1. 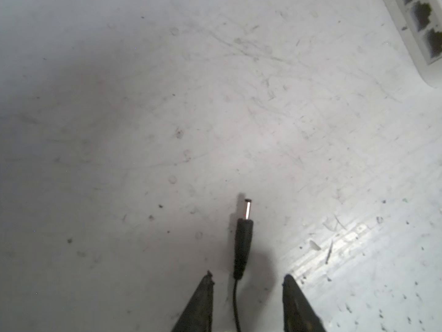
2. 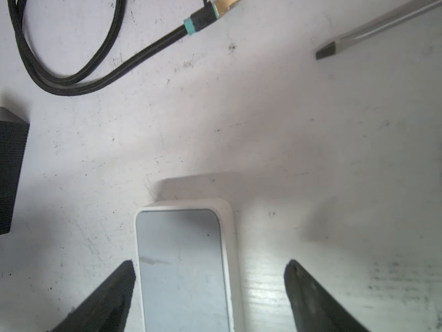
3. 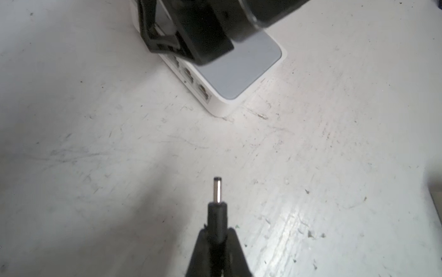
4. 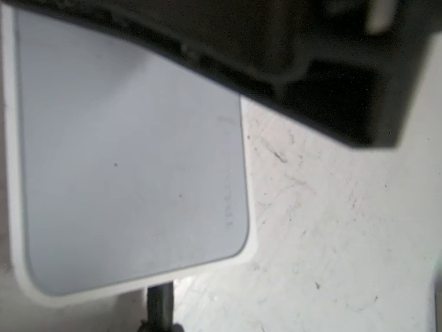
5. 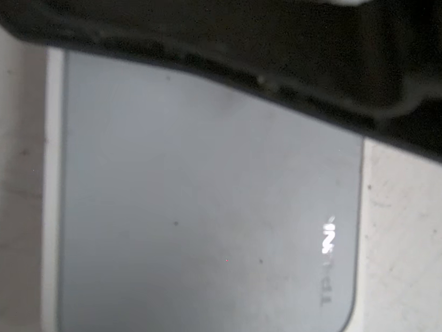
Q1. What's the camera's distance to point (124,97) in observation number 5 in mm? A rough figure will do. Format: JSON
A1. {"answer_mm": 71}

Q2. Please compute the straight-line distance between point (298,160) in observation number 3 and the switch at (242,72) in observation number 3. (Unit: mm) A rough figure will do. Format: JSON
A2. {"answer_mm": 74}

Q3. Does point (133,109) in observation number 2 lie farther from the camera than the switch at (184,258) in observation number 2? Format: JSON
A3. {"answer": true}

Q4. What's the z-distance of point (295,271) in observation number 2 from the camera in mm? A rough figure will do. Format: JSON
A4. {"answer_mm": 87}

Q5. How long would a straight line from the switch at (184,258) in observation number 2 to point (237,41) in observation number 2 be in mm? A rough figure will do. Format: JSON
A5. {"answer_mm": 138}

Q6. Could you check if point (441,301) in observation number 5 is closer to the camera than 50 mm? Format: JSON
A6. {"answer": false}

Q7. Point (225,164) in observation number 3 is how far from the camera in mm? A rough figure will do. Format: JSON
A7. {"answer_mm": 147}

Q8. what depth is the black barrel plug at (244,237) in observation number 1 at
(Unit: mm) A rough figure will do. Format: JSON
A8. {"answer_mm": 100}

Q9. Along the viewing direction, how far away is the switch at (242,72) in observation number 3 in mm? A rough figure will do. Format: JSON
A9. {"answer_mm": 141}

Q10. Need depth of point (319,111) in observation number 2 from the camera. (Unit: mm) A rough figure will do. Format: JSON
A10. {"answer_mm": 111}

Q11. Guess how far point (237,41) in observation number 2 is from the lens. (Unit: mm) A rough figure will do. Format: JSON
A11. {"answer_mm": 125}

